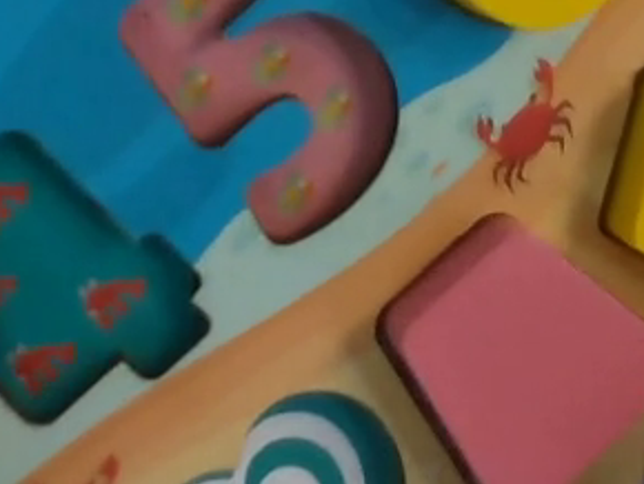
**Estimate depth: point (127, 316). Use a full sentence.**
The distance between the lens and point (127, 316) is 17.8cm.

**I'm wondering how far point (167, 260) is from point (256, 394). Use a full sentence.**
The distance of point (256, 394) from point (167, 260) is about 2.3cm.

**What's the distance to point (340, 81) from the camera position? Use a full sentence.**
Point (340, 81) sits 17.5cm from the camera.

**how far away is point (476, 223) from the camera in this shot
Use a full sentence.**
As far as I can tell, point (476, 223) is 18.2cm from the camera.

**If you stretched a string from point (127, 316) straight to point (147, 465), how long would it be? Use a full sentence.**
The distance from point (127, 316) to point (147, 465) is 2.1cm.

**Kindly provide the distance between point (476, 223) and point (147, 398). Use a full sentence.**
The distance separating point (476, 223) and point (147, 398) is roughly 5.0cm.

